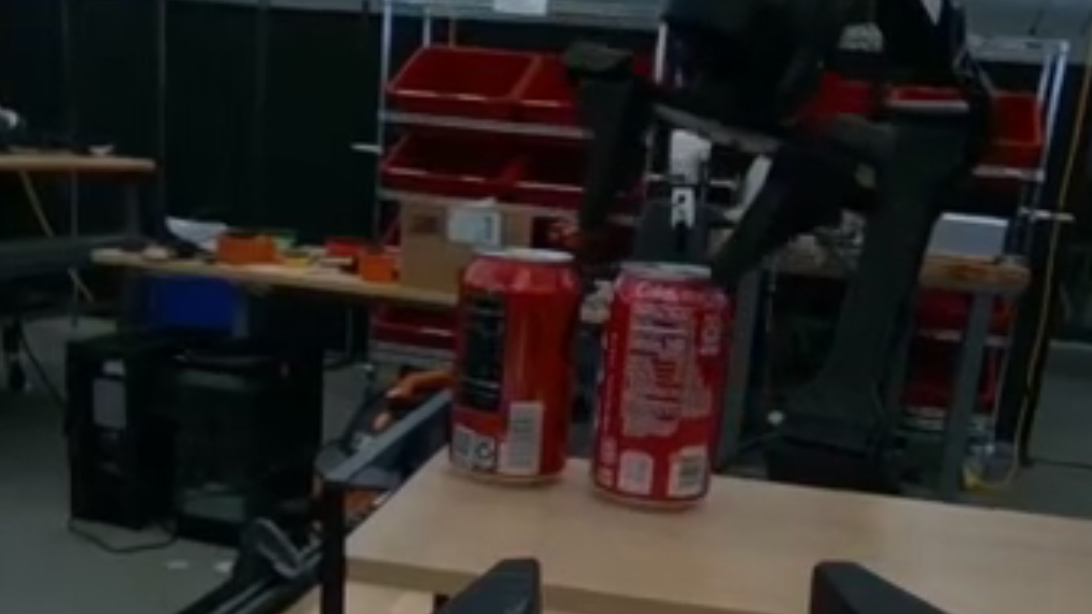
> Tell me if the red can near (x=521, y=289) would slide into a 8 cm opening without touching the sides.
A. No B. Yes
B
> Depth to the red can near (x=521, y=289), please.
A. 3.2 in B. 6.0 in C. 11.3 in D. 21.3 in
D
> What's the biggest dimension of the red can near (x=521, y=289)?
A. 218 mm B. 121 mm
B
